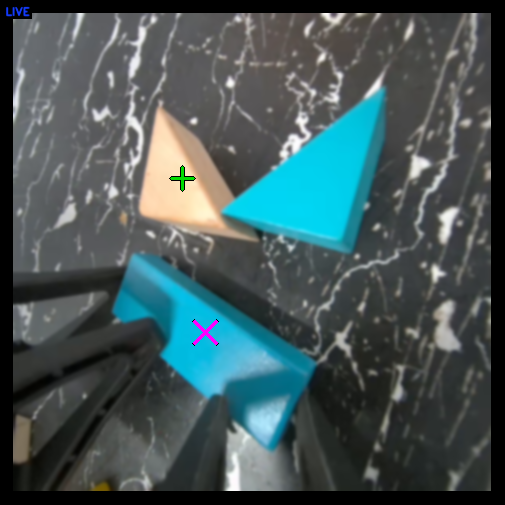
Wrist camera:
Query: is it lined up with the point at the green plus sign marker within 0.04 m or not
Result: no
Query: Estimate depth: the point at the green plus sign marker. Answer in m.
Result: It's about 0.095 m away.
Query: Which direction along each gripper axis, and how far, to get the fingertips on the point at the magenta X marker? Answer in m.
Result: Looks like 0.021 m to the left, 0.023 m up and 0.011 m forward.
